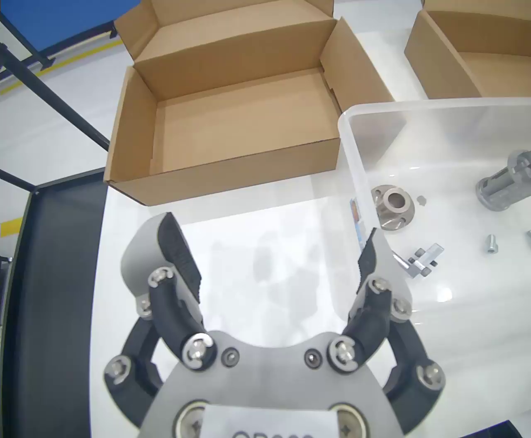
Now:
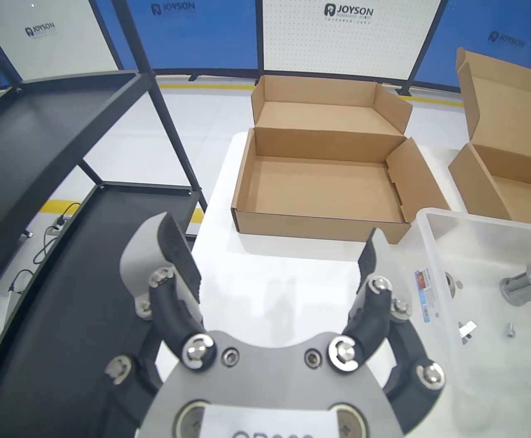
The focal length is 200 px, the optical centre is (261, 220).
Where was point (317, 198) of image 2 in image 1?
[237, 136]
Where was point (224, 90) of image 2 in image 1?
hidden
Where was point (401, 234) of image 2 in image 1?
[336, 153]
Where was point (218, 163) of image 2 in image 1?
hidden
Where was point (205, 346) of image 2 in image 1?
on the gripper
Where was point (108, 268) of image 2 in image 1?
[69, 274]
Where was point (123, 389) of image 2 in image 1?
on the gripper
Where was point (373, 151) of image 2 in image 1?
[300, 51]
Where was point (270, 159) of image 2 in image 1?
[176, 101]
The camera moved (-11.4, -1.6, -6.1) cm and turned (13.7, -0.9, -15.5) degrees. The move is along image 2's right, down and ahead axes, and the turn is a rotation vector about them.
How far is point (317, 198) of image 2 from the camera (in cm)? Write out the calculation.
Match in image 1: (237, 136)
Lens distortion: small
Without the rotation = (237, 136) rotated by (-13.7, 0.9, 15.5) degrees = (257, 185)
Parallax in x = 257 - 317 = -60 px
Pixels from centre = 257 - 261 = -4 px
Depth = (focal length * move right - pixels from centre * move ahead) / parallax = (200 * (-11.4) - (-4) * (-6.1)) / (-60) = (-2280 - 24.4) / (-60) = -2304.4 / (-60) = 38.4 cm
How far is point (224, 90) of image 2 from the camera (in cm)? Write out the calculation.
Match in image 1: hidden, so can't triangulate
Depth: about 180.2 cm
